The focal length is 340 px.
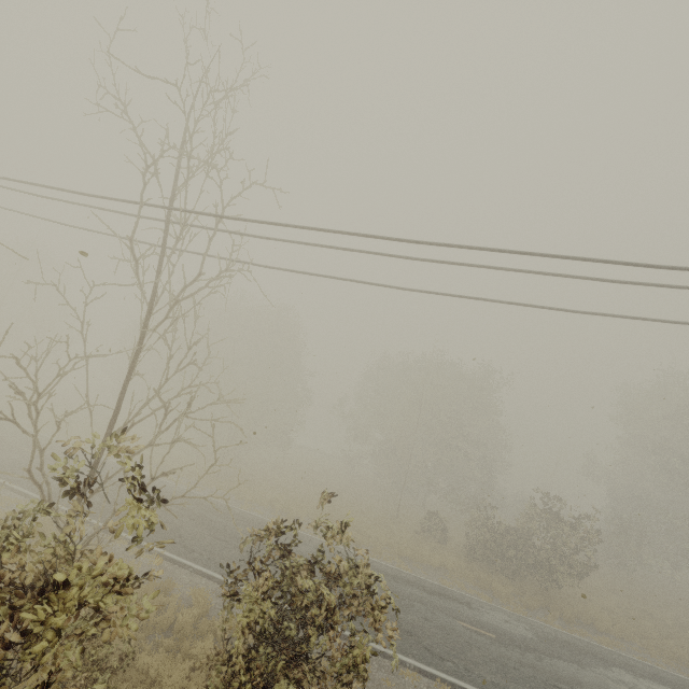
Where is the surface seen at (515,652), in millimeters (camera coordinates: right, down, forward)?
(6416, 11597, 12953)

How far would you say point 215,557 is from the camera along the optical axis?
14016 mm

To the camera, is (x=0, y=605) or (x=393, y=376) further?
(x=393, y=376)

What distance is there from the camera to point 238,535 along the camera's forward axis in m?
16.4

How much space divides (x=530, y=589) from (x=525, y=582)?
156cm

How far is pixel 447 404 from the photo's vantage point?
33.5 metres

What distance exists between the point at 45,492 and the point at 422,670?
17.1 meters

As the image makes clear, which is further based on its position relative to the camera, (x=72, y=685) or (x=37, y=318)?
(x=37, y=318)

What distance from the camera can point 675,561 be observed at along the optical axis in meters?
27.4

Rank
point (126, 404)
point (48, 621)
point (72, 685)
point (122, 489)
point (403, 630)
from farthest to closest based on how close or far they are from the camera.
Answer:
point (126, 404)
point (122, 489)
point (403, 630)
point (72, 685)
point (48, 621)

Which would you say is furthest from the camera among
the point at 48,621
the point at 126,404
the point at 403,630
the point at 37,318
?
the point at 126,404

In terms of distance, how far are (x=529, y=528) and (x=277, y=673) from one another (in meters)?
20.4

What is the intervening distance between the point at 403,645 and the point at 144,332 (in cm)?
1294

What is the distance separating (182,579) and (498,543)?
61.5 feet

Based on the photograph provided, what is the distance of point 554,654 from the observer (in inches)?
538

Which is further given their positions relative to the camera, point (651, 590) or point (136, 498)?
point (651, 590)

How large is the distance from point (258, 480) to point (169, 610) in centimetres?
1846

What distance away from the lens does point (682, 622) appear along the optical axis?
70.1 feet

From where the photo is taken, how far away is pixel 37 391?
632cm

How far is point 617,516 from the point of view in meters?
28.7

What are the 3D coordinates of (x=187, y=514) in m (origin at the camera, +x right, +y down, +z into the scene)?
(-7.86, 8.51, 17.30)

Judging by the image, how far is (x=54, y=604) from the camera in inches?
126
